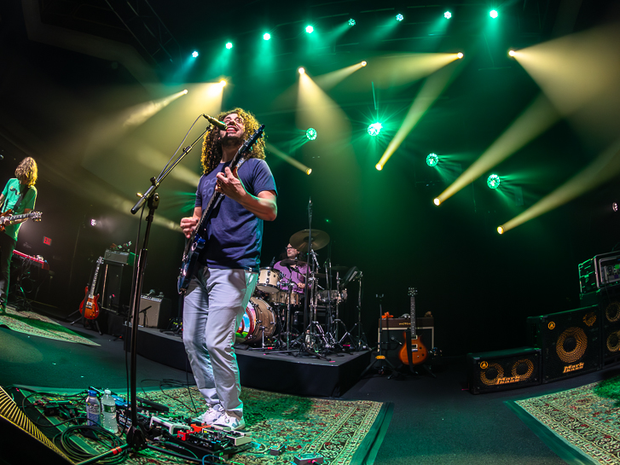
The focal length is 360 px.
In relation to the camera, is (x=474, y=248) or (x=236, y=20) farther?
(x=474, y=248)

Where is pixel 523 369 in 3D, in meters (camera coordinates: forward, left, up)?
(3.62, -2.32, -1.49)

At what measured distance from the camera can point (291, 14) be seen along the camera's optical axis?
582cm

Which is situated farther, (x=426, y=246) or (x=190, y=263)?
(x=426, y=246)

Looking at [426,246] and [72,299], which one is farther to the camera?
[426,246]

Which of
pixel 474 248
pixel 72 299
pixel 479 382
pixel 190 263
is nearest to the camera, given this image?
pixel 190 263

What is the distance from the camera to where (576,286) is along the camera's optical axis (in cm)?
566

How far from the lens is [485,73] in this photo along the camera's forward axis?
19.8 feet

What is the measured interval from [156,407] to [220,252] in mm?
1184

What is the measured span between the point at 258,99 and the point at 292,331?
15.0 feet

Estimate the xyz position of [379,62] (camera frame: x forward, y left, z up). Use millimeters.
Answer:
(6287, -1283, 3034)

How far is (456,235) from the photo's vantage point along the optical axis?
23.8ft

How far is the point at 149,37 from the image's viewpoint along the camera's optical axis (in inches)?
198

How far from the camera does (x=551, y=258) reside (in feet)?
20.3

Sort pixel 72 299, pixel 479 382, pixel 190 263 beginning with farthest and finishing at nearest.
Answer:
1. pixel 479 382
2. pixel 72 299
3. pixel 190 263

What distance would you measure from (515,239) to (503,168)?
1443 mm

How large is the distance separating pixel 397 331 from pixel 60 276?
4.74 m

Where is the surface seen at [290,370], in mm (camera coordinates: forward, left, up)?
(3879, 183, -1478)

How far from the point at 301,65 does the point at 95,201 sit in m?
4.63

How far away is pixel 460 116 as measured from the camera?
7.05m

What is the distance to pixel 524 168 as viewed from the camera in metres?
6.51

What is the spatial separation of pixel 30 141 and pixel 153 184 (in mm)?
1317

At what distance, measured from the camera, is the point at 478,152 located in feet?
23.4
